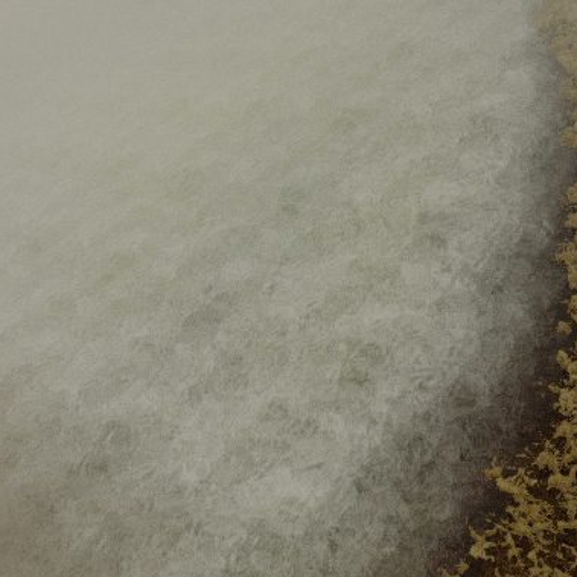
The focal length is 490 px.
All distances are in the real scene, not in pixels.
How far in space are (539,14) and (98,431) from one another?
76.7ft

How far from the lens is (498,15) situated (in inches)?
864

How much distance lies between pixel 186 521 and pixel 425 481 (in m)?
5.45

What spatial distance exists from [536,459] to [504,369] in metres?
2.10

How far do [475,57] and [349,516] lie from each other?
60.6 ft

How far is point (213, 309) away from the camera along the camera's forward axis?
15559 millimetres

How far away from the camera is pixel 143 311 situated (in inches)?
640

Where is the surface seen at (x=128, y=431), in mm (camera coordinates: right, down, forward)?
(-4518, 3927, 13479)

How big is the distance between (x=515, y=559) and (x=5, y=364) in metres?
15.4

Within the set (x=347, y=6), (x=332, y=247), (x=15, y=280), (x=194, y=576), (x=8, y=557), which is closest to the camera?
(x=194, y=576)

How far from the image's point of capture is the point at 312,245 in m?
16.3

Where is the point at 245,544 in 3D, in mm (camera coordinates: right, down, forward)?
(-1033, 5528, 11174)

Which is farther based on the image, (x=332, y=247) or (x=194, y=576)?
(x=332, y=247)

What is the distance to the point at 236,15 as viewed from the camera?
31.7m

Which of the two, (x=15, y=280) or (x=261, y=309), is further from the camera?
(x=15, y=280)

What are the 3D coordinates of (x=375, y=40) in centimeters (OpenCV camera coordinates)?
(421, -1248, 2404)

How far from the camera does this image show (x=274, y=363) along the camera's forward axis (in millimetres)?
13834

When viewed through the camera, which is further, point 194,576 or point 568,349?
point 568,349

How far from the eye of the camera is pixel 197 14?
34.1 m

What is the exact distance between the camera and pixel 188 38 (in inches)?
1244

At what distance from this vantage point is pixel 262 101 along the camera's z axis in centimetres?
2336

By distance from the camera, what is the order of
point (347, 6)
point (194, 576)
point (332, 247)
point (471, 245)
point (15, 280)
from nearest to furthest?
point (194, 576)
point (471, 245)
point (332, 247)
point (15, 280)
point (347, 6)
